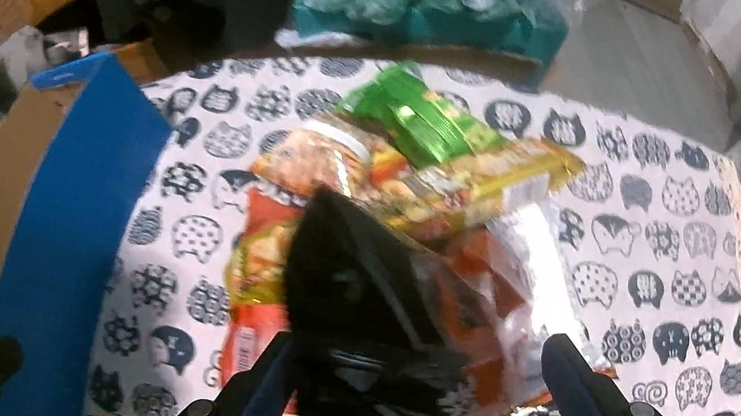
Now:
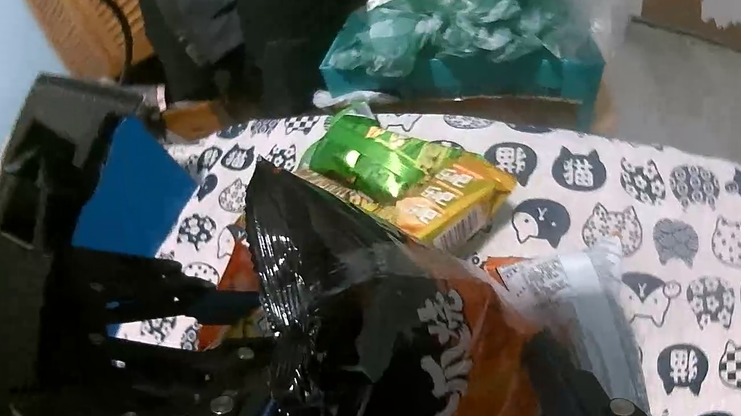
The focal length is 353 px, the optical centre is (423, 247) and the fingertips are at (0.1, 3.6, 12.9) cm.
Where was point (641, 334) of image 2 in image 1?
[614, 263]
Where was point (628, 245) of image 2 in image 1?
[602, 193]
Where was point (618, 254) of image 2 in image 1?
[594, 199]
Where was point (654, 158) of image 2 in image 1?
[620, 125]
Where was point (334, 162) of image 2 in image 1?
[381, 111]
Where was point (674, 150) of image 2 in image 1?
[634, 120]
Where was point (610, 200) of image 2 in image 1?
[588, 156]
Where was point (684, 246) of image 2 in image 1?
[642, 196]
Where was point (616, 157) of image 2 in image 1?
[592, 122]
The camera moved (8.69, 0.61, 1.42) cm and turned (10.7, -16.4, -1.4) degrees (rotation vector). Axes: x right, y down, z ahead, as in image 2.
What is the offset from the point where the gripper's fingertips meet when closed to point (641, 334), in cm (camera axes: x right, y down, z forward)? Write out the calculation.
Match in image 1: (614, 263)
Lens distortion: noticeable, but triangulation still works here
Without the rotation = (614, 263) rotated by (-10.7, 16.4, 1.4) degrees = (782, 351)
Parallax in x = 782 − 641 = 141 px
Pixels from centre = 782 − 423 = 359 px
Depth = (focal length × move right − pixels from centre × move ahead) ÷ parallax = (353 × 8.69 − 359 × 1.42) ÷ 141 = (3067.57 − 509.78) ÷ 141 = 2557.79 ÷ 141 = 18.1 cm
Right of the camera ≈ 13.3 cm
Down from the camera ≈ 5.4 cm
From the fingertips = (right, down, depth) − fingertips = (13.3, 5.4, 18.1) − (0.1, 3.6, 12.9) = (13.2, 1.8, 5.2) cm
Between the fingers? no
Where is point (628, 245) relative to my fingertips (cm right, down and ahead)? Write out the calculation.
Match in image 1: (602, 193)
Lens distortion: noticeable, but triangulation still works here
Without the rotation = (602, 193) rotated by (-10.7, 16.4, 1.4) degrees = (753, 262)
Parallax in x = 753 − 628 = 125 px
Pixels from centre = 753 − 423 = 330 px
Depth = (focal length × move right − pixels from centre × move ahead) ÷ parallax = (353 × 8.69 − 330 × 1.42) ÷ 125 = (3067.57 − 468.6) ÷ 125 = 2598.97 ÷ 125 = 20.8 cm
Right of the camera ≈ 13.8 cm
Down from the camera ≈ -0.1 cm
From the fingertips = (right, down, depth) − fingertips = (13.8, -0.1, 20.8) − (0.1, 3.6, 12.9) = (13.7, -3.7, 7.9) cm
Between the fingers? no
